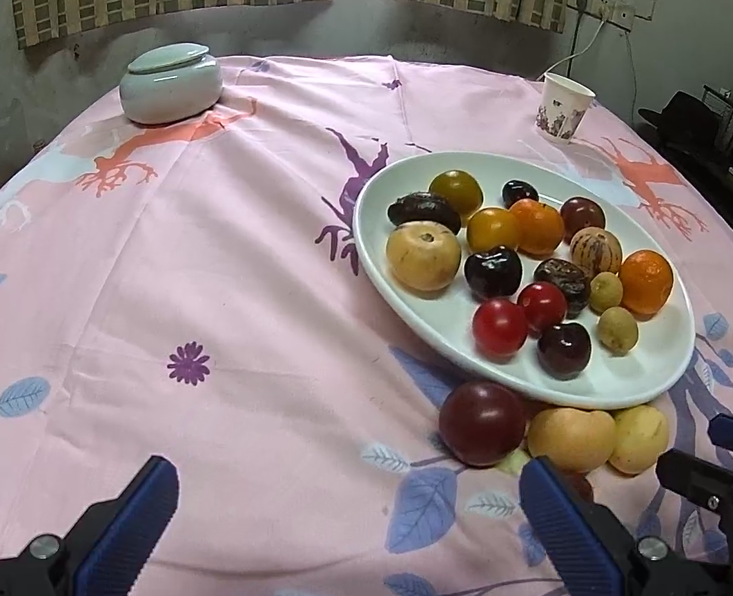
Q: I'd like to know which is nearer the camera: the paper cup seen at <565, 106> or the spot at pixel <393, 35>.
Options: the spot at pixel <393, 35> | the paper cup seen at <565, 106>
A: the paper cup seen at <565, 106>
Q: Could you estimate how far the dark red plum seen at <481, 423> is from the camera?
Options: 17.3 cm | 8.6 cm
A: 17.3 cm
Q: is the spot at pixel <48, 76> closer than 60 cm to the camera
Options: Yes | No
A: No
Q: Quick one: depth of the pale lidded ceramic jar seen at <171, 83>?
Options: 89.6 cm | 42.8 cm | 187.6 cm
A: 42.8 cm
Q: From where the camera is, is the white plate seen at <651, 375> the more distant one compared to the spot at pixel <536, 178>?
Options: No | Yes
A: No
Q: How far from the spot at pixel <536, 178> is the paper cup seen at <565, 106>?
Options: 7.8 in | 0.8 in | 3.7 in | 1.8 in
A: 7.8 in
